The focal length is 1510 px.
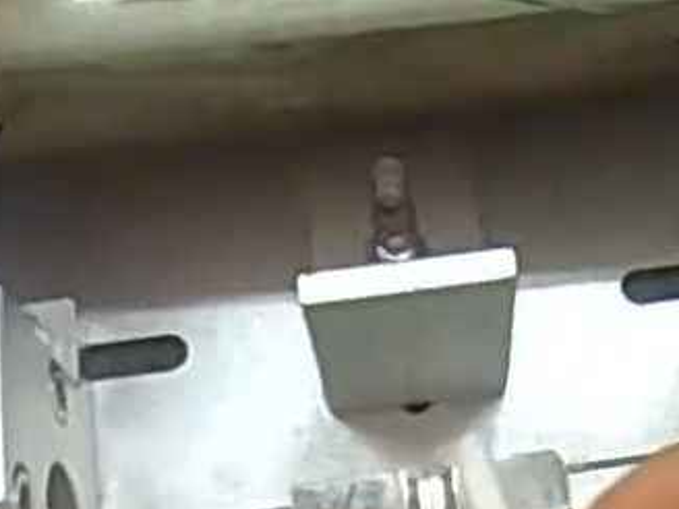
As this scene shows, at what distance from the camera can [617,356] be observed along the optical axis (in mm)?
313

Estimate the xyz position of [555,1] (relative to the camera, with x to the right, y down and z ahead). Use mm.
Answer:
(38, -45, 262)

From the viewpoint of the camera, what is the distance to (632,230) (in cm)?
32.2

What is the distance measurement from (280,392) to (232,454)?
0.052ft

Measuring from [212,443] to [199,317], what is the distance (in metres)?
0.027

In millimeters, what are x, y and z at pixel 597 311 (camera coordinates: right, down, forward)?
(54, 12, 317)

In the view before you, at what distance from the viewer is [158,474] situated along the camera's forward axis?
1.015ft

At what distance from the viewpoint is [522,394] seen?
0.312 metres

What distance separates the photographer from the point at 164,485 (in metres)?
0.308

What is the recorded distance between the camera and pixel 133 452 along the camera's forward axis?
0.312 metres

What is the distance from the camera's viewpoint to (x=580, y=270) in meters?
0.320

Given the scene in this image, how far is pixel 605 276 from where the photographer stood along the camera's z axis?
0.319 meters

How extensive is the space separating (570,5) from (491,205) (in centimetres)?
7.1

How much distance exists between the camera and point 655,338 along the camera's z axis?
0.313 meters

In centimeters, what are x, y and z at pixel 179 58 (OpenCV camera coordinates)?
(-2.8, -3.5, 27.0)
